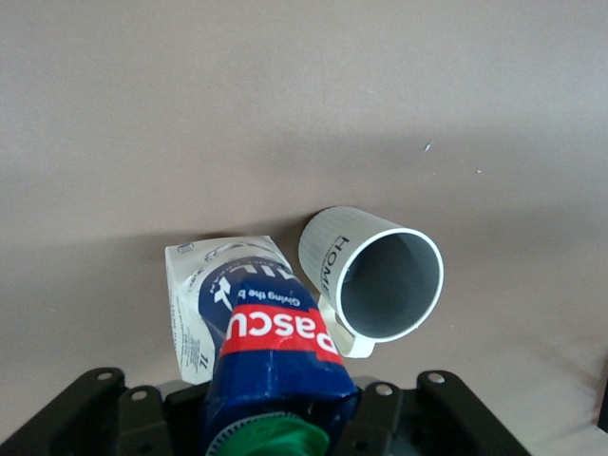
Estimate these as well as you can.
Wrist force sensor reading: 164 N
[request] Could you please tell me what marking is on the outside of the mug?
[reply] The mug has dark lettering on its side that appears to include "HOME".
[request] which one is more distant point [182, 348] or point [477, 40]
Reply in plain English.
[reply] Looking at point [182, 348] and point [477, 40], the one further back is point [477, 40].
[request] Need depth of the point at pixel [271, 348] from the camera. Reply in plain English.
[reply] The z-distance from the camera to the point at pixel [271, 348] is 11.7 cm.
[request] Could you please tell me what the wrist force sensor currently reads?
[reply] It reads 164 N.
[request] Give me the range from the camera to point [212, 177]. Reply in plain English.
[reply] The z-distance from the camera to point [212, 177] is 28.6 cm.
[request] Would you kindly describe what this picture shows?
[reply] A black gripper is at a blue package with a red band and a green end, next to a white carton and a white mug lying on its side on a plain light surface.
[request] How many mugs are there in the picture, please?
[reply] There is one mug.
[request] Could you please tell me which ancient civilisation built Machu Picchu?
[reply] Machu Picchu was built by the Inca civilisation.
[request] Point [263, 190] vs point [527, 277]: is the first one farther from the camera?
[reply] no
